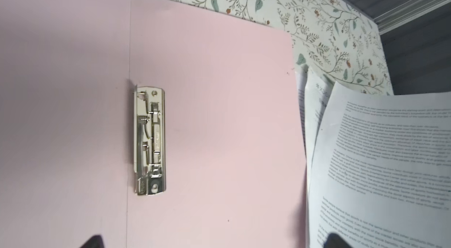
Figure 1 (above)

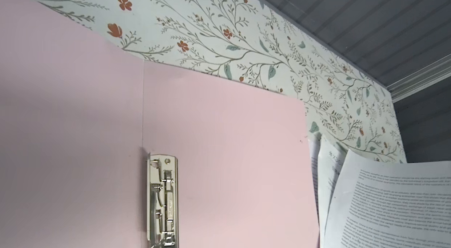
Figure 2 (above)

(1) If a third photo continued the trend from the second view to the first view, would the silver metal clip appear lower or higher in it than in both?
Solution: Higher.
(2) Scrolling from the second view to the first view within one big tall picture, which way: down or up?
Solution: Down.
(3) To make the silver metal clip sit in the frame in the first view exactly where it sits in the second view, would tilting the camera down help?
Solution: No.
